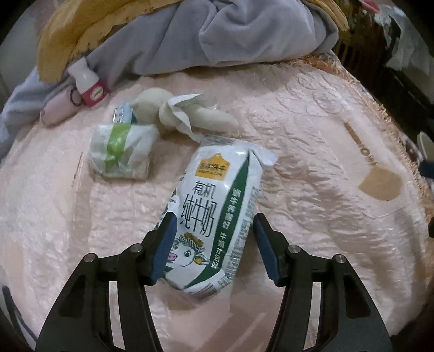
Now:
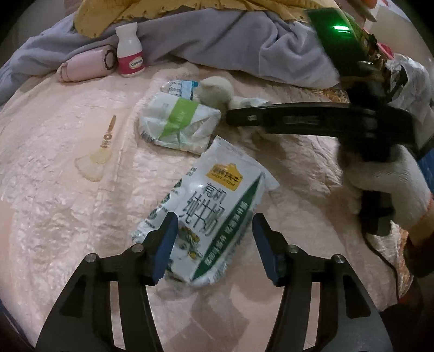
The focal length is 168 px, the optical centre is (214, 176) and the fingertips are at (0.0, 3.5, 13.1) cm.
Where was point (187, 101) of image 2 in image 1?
[124, 125]
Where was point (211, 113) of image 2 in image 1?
[142, 132]
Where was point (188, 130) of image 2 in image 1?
[124, 157]
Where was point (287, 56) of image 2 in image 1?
[230, 31]
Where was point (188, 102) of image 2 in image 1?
[125, 127]
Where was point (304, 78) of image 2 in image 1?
[264, 49]
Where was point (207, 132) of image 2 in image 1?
[141, 155]
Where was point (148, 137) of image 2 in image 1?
[98, 172]
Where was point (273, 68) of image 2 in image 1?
[223, 50]
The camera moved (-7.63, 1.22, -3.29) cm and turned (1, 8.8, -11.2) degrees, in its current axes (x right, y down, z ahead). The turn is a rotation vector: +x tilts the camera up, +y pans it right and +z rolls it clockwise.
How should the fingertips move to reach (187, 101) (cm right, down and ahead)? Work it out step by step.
Match in image 1: (124, 125)
Lens distortion: too large to triangulate
Depth by eye ≈ 16.5 cm
Right of the camera ≈ -3.0 cm
Down from the camera ≈ -8.0 cm
From the fingertips = (right, down, depth) - fingertips = (-3.0, -8.0, 16.5) - (0.0, 3.5, 13.1) = (-3.0, -11.5, 3.4) cm
If I closed now, would that point be between the fingertips? no
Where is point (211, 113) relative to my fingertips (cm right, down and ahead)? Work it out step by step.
Match in image 1: (142, 132)
Lens distortion: small
Without the rotation = (142, 132) rotated by (-1, -8.8, 11.2) degrees = (120, 115)
Parallax in x = 120 - 211 = -91 px
Pixels from centre = 120 - 214 = -94 px
Depth = (focal length * move right - pixels from centre * move ahead) / parallax = (168 * (-7.63) - (-94) * (-3.29)) / (-91) = (-1281.84 - 309.26) / (-91) = -1591.1 / (-91) = 17.5 cm
Right of the camera ≈ -0.4 cm
Down from the camera ≈ -6.9 cm
From the fingertips = (right, down, depth) - fingertips = (-0.4, -6.9, 17.5) - (0.0, 3.5, 13.1) = (-0.4, -10.4, 4.4) cm
If I closed now, would that point be between the fingertips? no
